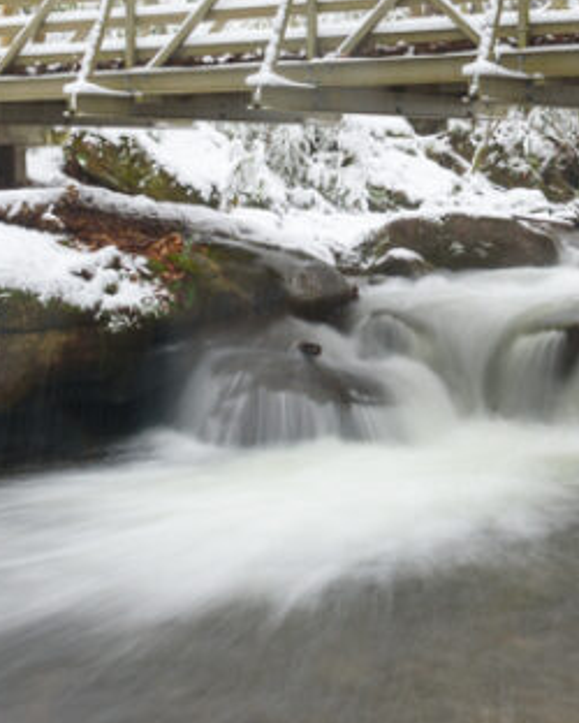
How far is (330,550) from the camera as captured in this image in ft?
24.7

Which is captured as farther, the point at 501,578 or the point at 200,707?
the point at 501,578

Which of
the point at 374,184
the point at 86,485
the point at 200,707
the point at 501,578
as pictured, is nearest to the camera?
the point at 200,707

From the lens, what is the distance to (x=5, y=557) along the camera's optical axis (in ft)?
25.1

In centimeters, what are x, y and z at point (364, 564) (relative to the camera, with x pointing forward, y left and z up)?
(731, -41, -105)

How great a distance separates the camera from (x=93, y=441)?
32.2 feet

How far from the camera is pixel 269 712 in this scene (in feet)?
18.8

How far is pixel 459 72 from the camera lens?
760cm

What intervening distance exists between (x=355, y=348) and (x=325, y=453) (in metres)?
1.43

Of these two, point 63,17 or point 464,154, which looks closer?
point 63,17

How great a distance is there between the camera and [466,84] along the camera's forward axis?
27.5ft

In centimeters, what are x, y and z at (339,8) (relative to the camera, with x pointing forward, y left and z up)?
(887, -33, 238)

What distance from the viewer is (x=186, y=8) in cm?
921

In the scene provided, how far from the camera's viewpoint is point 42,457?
9.53 metres

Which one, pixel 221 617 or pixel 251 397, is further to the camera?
pixel 251 397

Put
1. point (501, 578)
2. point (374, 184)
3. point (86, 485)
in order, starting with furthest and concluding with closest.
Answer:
point (374, 184) → point (86, 485) → point (501, 578)

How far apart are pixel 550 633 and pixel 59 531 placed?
307 centimetres

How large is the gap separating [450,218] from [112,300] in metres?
4.78

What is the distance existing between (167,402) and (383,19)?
3402 mm

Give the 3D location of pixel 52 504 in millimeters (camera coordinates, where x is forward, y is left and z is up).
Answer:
(8530, 1427, -839)

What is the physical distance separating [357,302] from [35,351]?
3.15 m

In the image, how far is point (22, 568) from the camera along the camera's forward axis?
7.50m

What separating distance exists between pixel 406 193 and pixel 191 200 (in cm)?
338
